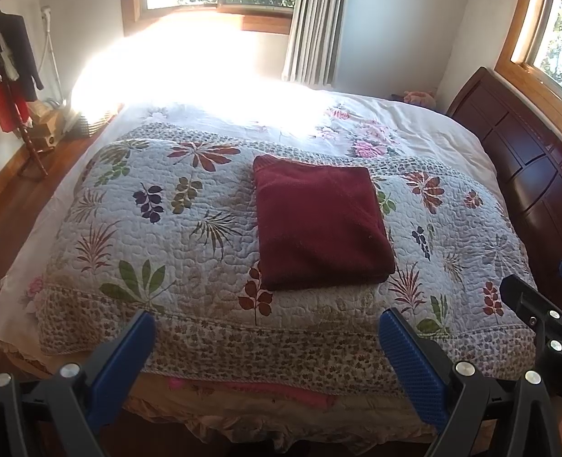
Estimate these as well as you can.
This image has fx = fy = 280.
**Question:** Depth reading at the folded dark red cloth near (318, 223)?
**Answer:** 0.47 metres

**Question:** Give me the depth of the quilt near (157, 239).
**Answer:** 0.49 metres

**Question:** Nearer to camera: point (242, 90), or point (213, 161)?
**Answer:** Point (213, 161)

